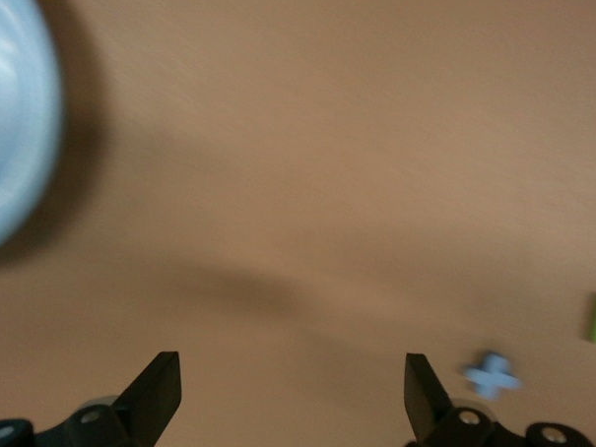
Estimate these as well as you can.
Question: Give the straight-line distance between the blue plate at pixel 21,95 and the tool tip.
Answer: Measured from the fingertips, the blue plate at pixel 21,95 is 20.8 cm away.

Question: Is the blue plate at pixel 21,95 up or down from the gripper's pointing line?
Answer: In the gripper's own frame, the vertical direction toward the blue plate at pixel 21,95 is up.

